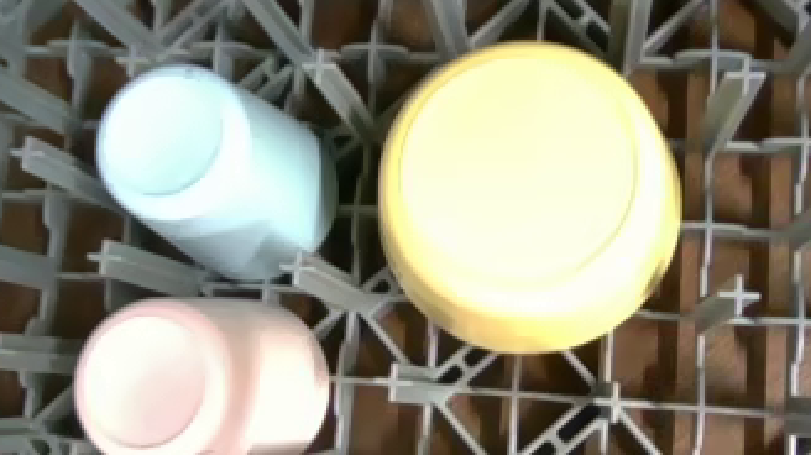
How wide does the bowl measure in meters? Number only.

0.106

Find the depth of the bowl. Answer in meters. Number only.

0.275

